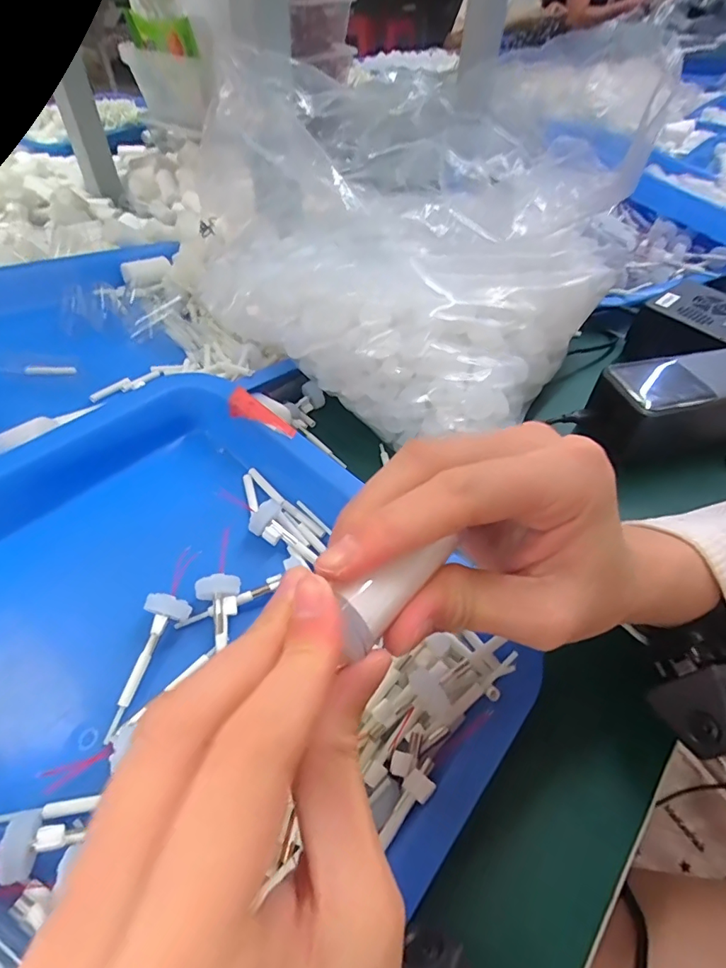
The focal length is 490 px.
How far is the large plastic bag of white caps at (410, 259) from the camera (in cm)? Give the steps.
Edges: (199, 159), (648, 159)
Physical span: about 33.6 cm
Apparent span = 648 - 199 = 449 px
Distance = focal length * physical span / apparent span = 490 * 33.6 / 449 = 36.7 cm
